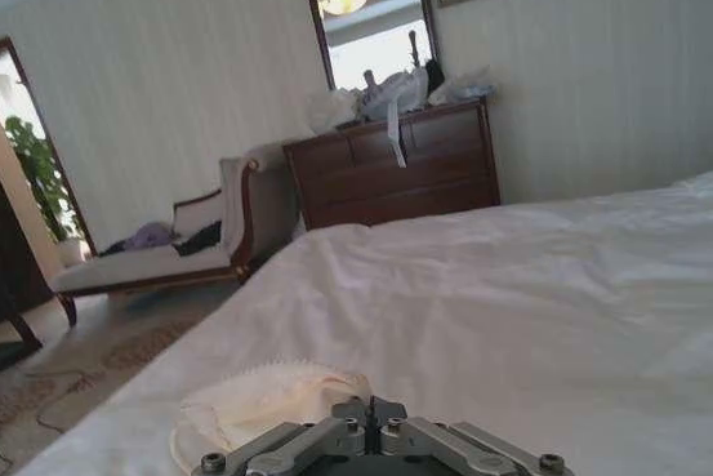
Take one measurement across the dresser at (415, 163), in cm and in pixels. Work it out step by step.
Actual size ≈ 113.3 cm
Endpoints: (295, 182), (491, 152)
Size in the image = √((491 - 295)² + (182 - 152)²) = 198 px
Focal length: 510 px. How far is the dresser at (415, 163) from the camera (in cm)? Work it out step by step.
Distance = focal length × actual size / size in the image = 510 × 113.3 / 198 = 291.8 cm
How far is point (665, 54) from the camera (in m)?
2.696
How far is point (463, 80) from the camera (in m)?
2.646
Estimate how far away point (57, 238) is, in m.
5.409
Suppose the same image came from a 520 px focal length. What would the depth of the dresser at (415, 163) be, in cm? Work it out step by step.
Distance = focal length × actual size / size in the image = 520 × 113.3 / 198 = 297.6 cm
